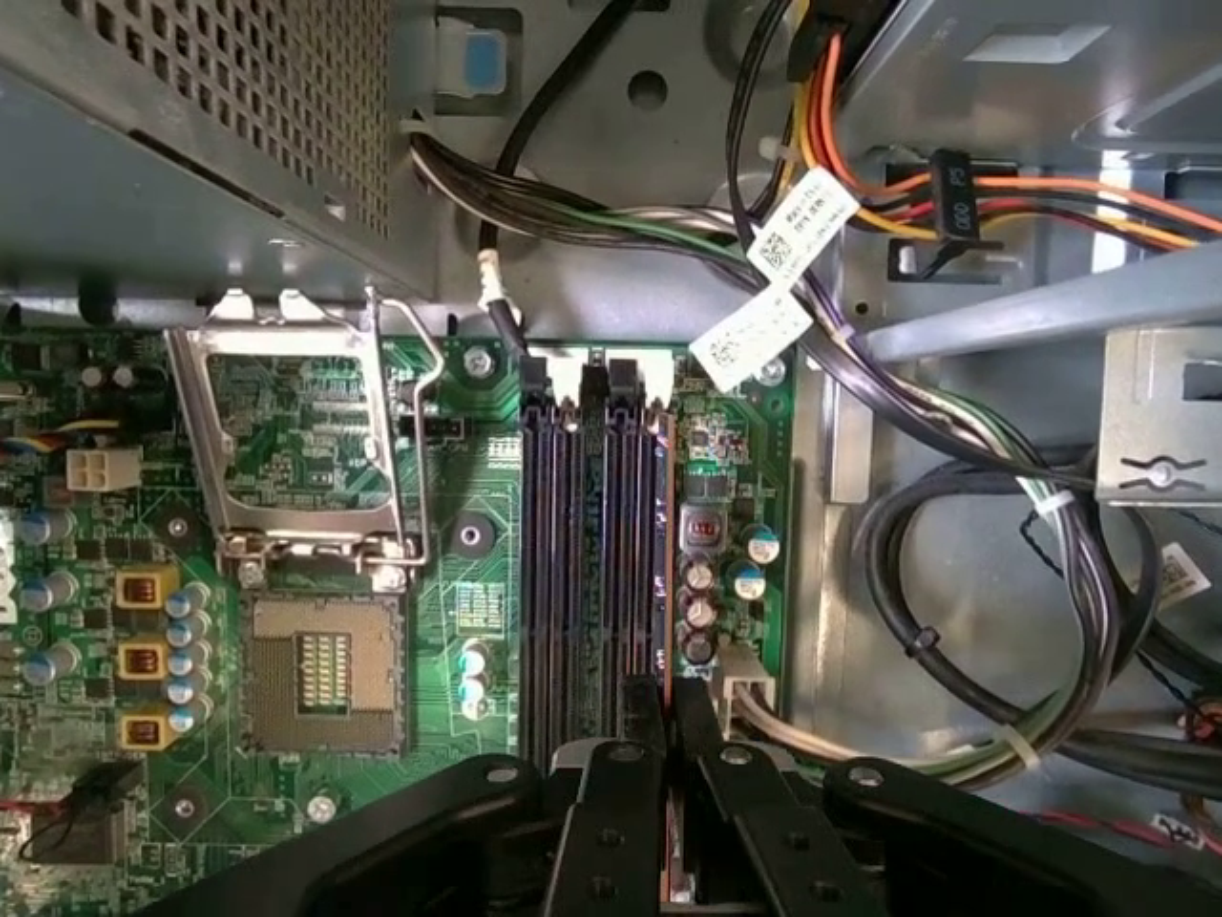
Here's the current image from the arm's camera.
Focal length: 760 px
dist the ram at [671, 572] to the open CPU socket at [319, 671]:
9.4 cm
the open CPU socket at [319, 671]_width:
3.9 cm
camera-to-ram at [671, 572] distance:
18.1 cm
